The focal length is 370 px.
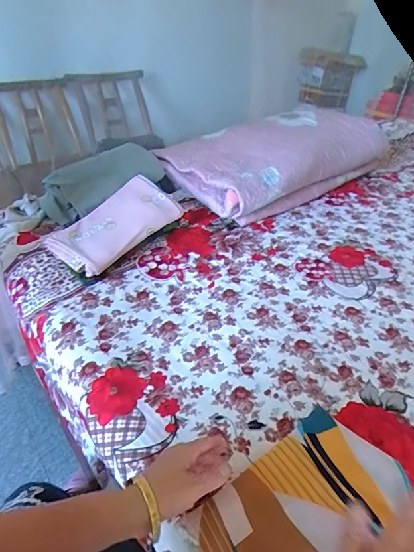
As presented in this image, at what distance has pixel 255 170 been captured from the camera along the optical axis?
96.8 centimetres

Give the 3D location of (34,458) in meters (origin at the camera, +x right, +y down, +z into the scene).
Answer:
(-0.441, 0.466, 0.954)

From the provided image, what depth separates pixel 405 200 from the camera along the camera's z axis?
3.654 ft

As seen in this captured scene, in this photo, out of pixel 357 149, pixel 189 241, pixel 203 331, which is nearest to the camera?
pixel 203 331

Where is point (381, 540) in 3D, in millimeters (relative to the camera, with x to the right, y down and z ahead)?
(139, 211, 299)

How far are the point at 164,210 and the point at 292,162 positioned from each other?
1.244ft

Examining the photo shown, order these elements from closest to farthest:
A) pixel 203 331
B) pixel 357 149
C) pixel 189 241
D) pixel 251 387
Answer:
pixel 251 387
pixel 203 331
pixel 189 241
pixel 357 149

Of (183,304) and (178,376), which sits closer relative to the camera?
(178,376)

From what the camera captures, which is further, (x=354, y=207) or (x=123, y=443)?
(x=354, y=207)

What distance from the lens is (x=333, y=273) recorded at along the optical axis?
799mm

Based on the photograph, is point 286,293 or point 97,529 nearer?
point 97,529

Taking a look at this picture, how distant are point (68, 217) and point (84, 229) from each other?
9.6cm

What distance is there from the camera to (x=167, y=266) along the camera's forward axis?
0.786m

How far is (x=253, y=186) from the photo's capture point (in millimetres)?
917

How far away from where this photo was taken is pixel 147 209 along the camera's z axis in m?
0.840

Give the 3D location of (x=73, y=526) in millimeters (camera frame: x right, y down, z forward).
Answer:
(-111, 209, 312)

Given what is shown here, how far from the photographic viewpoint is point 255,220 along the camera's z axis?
0.959 m

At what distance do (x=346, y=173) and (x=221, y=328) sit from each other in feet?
2.585

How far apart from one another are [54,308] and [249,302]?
0.353 meters

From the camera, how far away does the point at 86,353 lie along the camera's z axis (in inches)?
22.80

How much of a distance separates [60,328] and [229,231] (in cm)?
46.2

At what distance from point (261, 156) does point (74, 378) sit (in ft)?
2.405

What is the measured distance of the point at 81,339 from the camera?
1.973ft
